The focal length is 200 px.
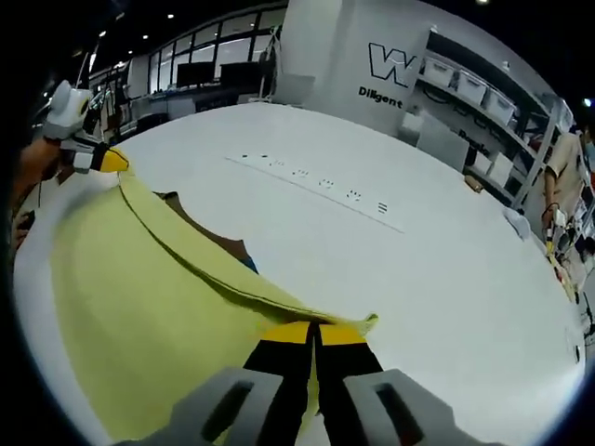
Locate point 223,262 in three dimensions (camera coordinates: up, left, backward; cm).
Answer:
(-2.1, 6.2, -13.3)

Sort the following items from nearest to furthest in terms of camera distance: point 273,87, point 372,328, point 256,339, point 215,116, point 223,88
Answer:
point 256,339 < point 372,328 < point 215,116 < point 223,88 < point 273,87

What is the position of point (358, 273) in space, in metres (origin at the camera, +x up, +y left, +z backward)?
(-0.036, -0.044, -0.168)

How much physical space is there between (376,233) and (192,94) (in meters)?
2.15

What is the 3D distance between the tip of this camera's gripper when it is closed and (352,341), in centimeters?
4.6

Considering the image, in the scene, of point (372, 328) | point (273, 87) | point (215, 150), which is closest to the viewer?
point (372, 328)

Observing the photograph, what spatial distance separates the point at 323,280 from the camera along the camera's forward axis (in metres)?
0.16

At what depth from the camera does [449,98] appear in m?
1.35

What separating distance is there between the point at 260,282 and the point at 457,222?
343 millimetres

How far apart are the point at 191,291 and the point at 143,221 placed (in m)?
0.11

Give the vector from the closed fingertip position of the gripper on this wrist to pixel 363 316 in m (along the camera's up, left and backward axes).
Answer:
(-0.009, -0.031, -0.010)

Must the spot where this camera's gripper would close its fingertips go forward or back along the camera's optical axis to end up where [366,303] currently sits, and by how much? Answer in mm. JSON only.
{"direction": "forward", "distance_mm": 20}

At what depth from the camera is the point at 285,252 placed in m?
0.17

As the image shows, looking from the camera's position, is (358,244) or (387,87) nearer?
(358,244)

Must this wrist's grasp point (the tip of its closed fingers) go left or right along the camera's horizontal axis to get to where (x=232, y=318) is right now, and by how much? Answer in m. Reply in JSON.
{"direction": "left", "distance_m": 0.059}

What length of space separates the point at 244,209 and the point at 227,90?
2251 mm

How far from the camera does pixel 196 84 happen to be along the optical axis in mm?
1757

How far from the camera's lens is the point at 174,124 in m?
0.44

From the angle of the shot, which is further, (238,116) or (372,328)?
(238,116)

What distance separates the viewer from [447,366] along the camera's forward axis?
10.6 cm

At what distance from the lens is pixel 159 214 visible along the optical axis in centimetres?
15.8

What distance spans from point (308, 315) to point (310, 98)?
2204mm

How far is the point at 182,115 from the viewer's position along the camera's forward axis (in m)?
1.47

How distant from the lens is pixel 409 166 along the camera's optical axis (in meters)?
0.42

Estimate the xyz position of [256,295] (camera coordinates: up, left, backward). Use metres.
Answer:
(-0.041, 0.034, -0.120)

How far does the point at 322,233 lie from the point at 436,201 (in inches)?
10.58
